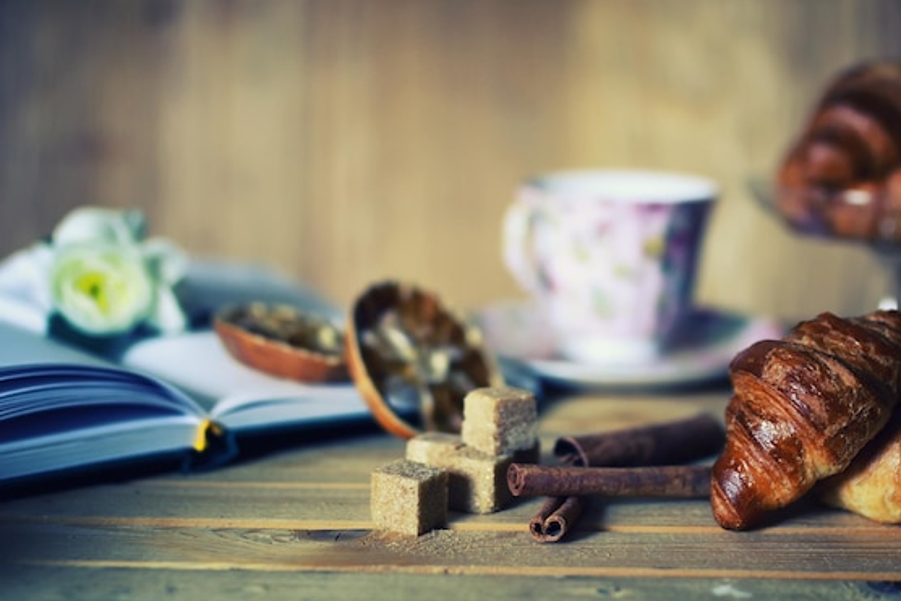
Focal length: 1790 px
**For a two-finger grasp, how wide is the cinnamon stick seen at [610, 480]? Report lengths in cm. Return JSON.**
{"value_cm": 0.9}

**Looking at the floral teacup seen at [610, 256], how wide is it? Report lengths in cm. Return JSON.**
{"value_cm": 8.8}

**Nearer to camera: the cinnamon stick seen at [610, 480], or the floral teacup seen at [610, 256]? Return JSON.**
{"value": "cinnamon stick"}

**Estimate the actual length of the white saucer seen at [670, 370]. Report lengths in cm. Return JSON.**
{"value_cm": 13.0}

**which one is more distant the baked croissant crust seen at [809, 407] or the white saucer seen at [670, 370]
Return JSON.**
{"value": "white saucer"}

